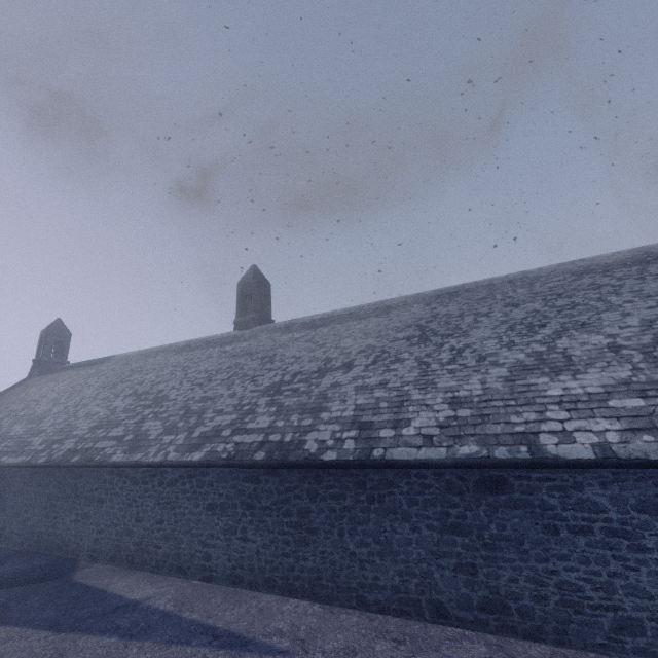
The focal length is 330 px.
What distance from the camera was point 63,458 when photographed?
39.4 ft

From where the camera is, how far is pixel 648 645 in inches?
196

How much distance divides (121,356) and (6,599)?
52.6 feet

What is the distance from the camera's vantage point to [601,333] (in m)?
8.28

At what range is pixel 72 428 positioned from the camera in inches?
555

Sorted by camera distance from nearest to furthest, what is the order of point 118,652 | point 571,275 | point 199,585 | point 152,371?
point 118,652 → point 199,585 → point 571,275 → point 152,371

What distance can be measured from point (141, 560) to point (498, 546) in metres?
9.50

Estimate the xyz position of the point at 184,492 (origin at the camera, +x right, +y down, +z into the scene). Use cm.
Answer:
(-411, 466, 935)

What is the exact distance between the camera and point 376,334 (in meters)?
12.6

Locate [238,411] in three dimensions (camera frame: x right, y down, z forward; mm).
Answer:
(-3008, 2736, 10875)

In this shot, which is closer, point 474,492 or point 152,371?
point 474,492

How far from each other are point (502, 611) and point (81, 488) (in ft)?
41.7

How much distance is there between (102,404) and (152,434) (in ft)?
19.7

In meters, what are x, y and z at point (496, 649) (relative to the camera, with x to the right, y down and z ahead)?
(2.75, 5.26, 5.41)

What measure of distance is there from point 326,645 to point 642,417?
22.8ft

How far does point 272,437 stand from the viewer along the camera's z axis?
9.05 metres

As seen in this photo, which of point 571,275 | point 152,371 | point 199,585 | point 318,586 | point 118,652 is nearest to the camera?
point 118,652

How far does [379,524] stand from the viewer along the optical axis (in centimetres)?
698

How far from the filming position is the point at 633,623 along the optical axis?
16.7 feet

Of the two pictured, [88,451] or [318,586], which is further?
[88,451]

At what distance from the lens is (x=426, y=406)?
811cm

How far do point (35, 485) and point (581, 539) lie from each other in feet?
55.4
